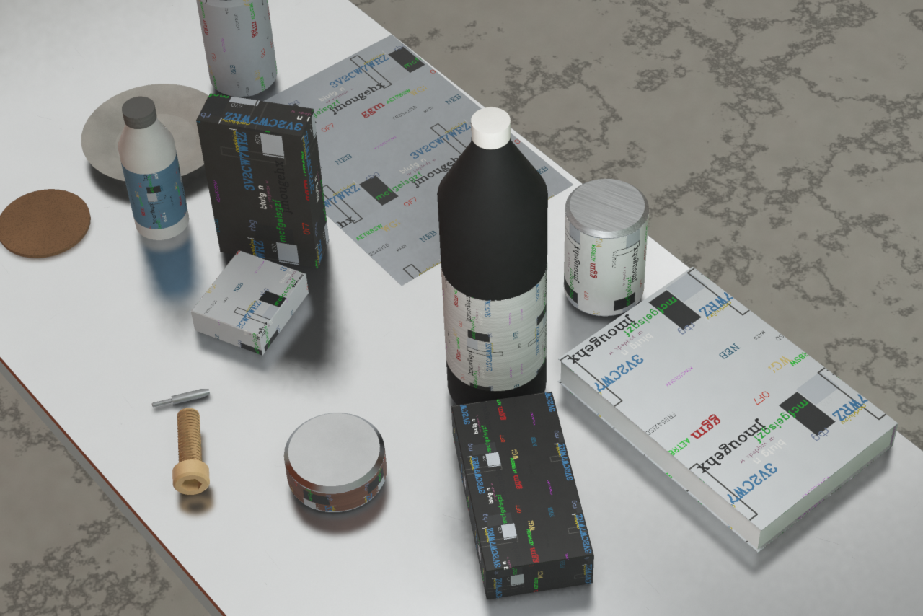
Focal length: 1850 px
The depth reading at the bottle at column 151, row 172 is 1.7 m.
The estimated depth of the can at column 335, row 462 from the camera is 1.5 m.
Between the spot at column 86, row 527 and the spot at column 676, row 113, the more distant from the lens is the spot at column 676, row 113.
